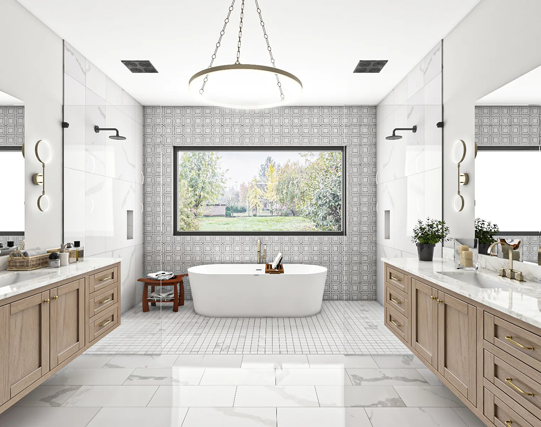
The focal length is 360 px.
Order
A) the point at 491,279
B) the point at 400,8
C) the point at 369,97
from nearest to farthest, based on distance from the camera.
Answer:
the point at 491,279 → the point at 400,8 → the point at 369,97

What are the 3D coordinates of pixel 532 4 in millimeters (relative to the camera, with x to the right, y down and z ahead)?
(1610, -1286, 2215)

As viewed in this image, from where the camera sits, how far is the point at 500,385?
65.1 inches

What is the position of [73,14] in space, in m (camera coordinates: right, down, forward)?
(-1.59, -1.61, 2.91)

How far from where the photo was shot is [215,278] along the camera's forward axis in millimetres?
4336

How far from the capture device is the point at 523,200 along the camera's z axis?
2.32m

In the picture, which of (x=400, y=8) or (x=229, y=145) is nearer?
(x=400, y=8)

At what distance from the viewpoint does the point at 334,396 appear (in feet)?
8.36

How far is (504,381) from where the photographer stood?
162 centimetres

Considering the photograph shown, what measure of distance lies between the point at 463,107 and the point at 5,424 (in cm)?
395

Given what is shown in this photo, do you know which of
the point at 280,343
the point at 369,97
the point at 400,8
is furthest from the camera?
the point at 369,97

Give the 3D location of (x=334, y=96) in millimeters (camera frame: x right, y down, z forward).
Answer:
(864, -1577, 4879)

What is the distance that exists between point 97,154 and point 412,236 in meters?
3.41

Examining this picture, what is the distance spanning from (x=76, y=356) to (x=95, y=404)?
0.37 meters

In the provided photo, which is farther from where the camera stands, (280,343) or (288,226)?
(288,226)

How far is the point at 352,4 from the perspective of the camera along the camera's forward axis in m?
2.77

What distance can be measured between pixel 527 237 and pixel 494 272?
0.36 meters

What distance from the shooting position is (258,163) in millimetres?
5379

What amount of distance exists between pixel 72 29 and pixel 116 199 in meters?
1.71

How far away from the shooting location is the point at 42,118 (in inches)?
119

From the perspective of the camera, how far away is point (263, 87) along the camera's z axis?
386 cm

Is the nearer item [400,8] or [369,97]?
[400,8]

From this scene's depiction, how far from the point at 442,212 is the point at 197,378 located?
2584 mm
